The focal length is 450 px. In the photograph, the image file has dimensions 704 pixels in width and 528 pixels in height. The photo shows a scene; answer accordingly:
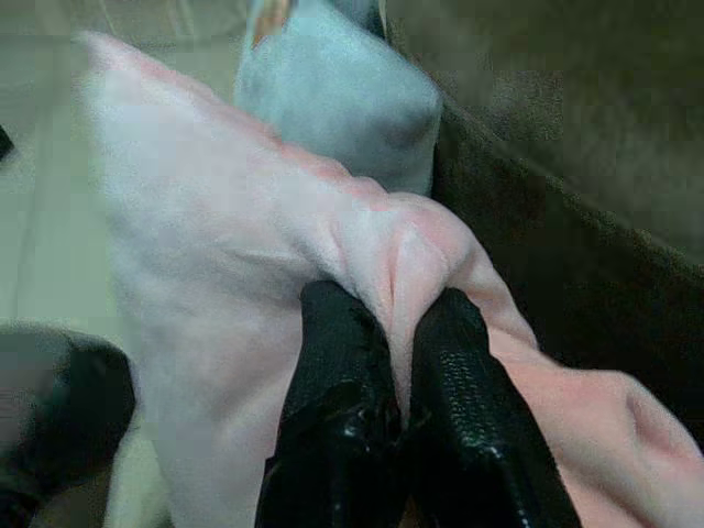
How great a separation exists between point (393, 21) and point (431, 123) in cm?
19.1

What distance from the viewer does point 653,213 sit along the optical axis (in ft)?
0.665

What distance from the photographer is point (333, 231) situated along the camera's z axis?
9.0 cm

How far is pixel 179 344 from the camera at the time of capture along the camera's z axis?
0.414ft

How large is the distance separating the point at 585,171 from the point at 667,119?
0.131 ft

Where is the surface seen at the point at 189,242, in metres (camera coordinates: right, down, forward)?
(-0.045, -0.005, 0.121)

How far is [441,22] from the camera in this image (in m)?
0.331

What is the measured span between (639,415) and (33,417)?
291 millimetres

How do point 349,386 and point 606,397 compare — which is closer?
point 349,386

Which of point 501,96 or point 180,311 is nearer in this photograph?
point 180,311

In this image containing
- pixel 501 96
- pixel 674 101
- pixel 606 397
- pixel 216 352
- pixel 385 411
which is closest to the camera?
pixel 385 411

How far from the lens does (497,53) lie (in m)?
0.280

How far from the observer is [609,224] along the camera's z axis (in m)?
0.220

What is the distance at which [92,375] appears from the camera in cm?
28.4

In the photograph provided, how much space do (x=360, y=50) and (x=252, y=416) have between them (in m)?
0.266

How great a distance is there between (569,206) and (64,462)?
1.052 ft

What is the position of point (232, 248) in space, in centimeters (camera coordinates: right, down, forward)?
(-3.1, -0.3, 11.2)

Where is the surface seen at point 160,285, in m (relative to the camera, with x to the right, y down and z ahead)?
(-0.057, 0.007, 0.130)

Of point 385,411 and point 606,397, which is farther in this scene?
point 606,397

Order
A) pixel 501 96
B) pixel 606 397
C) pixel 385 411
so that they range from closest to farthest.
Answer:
pixel 385 411 < pixel 606 397 < pixel 501 96

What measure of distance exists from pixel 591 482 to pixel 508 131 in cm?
22.0

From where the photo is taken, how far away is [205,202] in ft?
0.393

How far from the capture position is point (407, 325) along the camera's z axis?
71 millimetres
